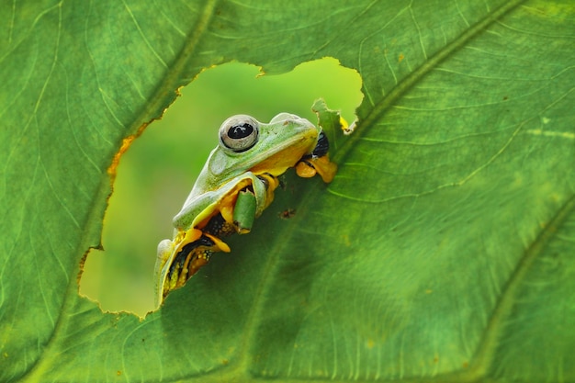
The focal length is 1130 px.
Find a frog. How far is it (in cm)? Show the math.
Pixel: (238, 188)
Edges: (155, 282), (304, 118)
Apparent size = √((304 - 155)² + (282 - 118)²) = 222 px
Physical size ≈ 4.2 cm
Distance from the camera = focal length × physical size / apparent size = 1130 × 4.2 / 222 = 21.4 cm
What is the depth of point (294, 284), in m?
0.19
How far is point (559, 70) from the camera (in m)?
0.18
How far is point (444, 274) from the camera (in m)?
0.19
